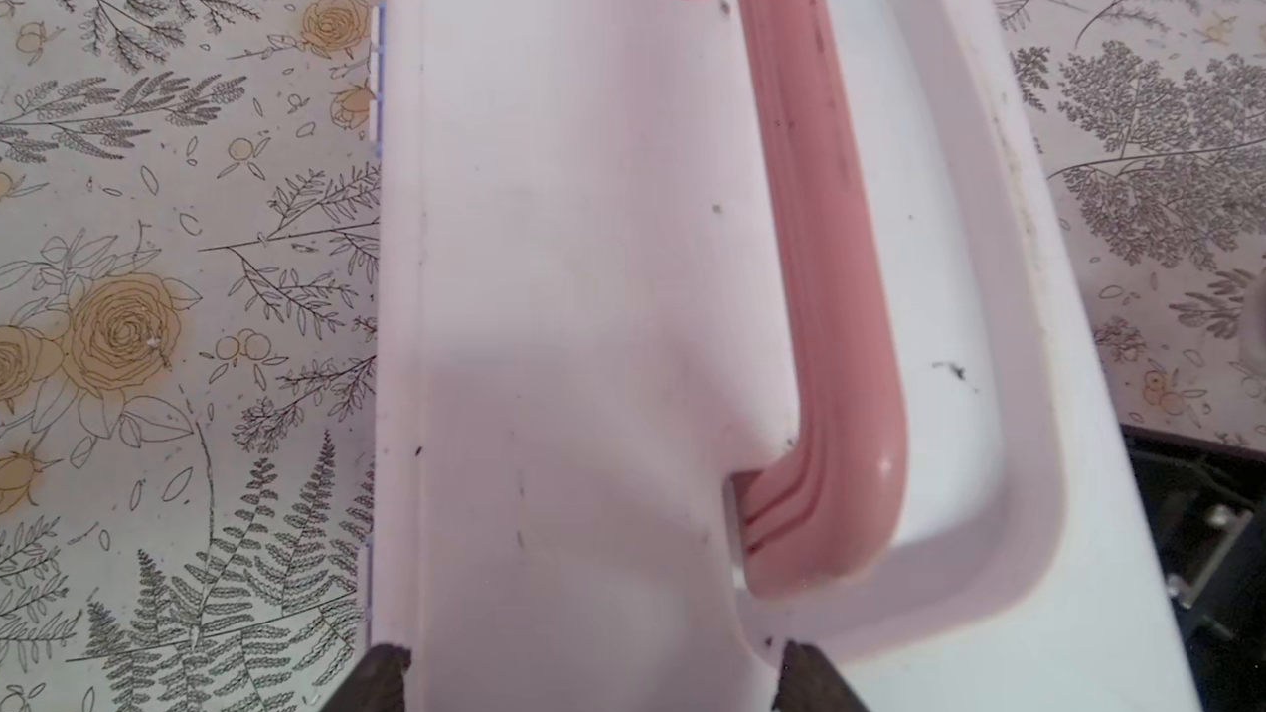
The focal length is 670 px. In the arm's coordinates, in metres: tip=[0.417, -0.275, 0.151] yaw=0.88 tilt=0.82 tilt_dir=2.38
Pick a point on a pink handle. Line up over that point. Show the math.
Pink handle: pixel (820, 508)
Going straight down, the gripper lands at: (588, 678)
Offset right in the image ~ 0.028 m
Offset up in the image ~ 0.022 m
Image right, in the arm's axes = (cos(yaw), sin(yaw)) = (cos(0.88), sin(0.88)) = (0.637, 0.771)
Image up, in the arm's axes = (-sin(yaw), cos(yaw)) = (-0.771, 0.637)
Move = offset right * image right + offset up * image up = 0.028 * (0.637, 0.771) + 0.022 * (-0.771, 0.637) = (0.001, 0.036) m
New position = tip + move = (0.417, -0.275) + (0.001, 0.036) = (0.418, -0.239) m
Distance to move = sqrt(0.001**2 + 0.036**2) = 0.036 m
Lined up before the move (within 0.02 m)? 0.036 >= 0.02, so no
